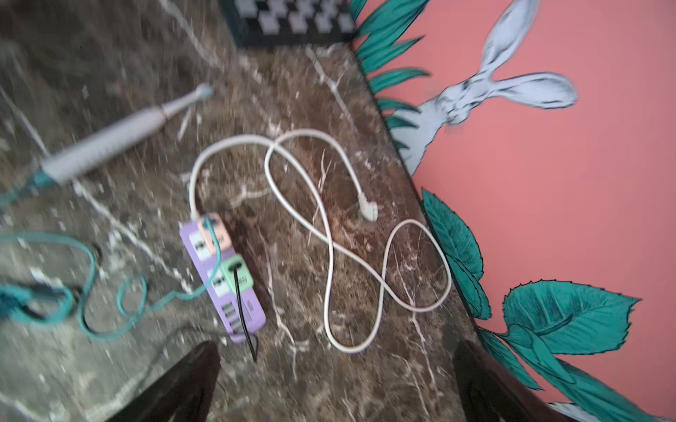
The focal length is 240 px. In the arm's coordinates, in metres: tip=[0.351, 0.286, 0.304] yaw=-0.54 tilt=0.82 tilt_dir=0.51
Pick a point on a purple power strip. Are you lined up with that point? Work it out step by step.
Purple power strip: pixel (223, 278)
Going straight down, the gripper lands at: (245, 296)
Gap right in the image ≈ -0.029 m
Gap up in the image ≈ 0.022 m
Image right, in the arm's axes = (cos(yaw), sin(yaw)) = (cos(-0.54), sin(-0.54)) = (0.858, -0.514)
Image up, in the arm's axes = (-sin(yaw), cos(yaw)) = (0.514, 0.858)
Move = gap right * image right + gap up * image up = -0.029 * (0.858, -0.514) + 0.022 * (0.514, 0.858) = (-0.014, 0.034) m
Goal = tip + move = (0.351, 0.286) + (-0.014, 0.034) = (0.337, 0.320) m
Length of the move = sqrt((-0.014)^2 + 0.034^2) = 0.037 m
Lined up (within 0.02 m)? 0.037 >= 0.02, so no
